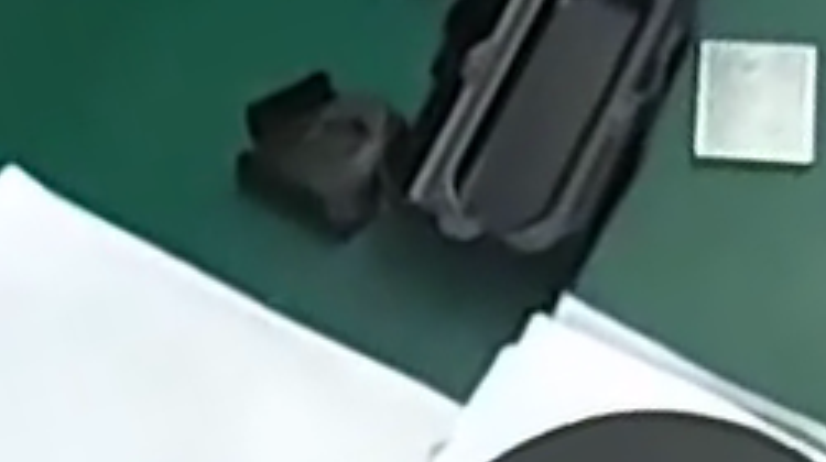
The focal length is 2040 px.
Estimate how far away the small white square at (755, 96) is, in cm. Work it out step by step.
Opposite edges: (755, 40), (755, 165)
Physical size: about 3.2 cm
Size in the image = 165 - 40 = 125 px
Distance from the camera = focal length * physical size / size in the image = 2040 * 3.2 / 125 = 52.2 cm
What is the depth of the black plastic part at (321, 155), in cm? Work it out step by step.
Opposite edges: (245, 114), (388, 183)
Physical size: about 3.9 cm
Size in the image = sqrt((388 - 245)^2 + (183 - 114)^2) = 159 px
Distance from the camera = focal length * physical size / size in the image = 2040 * 3.9 / 159 = 50.0 cm
